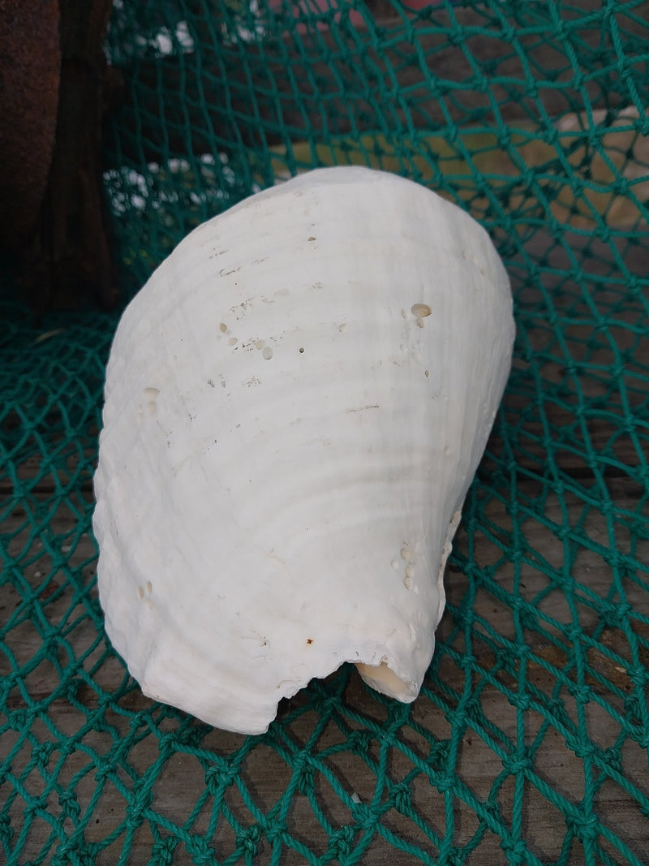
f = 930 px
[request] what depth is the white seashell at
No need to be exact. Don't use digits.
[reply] ten inches
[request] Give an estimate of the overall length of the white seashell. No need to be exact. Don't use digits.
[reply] six inches
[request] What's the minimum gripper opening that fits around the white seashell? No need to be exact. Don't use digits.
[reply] four inches
